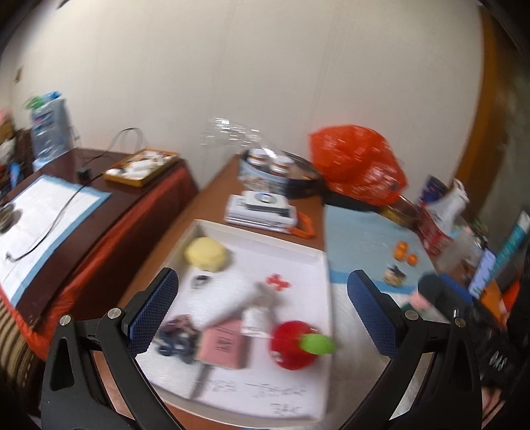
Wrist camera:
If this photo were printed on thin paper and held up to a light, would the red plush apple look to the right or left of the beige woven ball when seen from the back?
right
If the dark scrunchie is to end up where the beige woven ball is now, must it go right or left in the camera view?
right
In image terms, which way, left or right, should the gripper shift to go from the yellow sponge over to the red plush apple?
right
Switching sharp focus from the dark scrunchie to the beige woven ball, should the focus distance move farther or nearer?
farther
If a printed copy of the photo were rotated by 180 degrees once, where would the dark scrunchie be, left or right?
right
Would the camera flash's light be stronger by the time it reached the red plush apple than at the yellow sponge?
yes
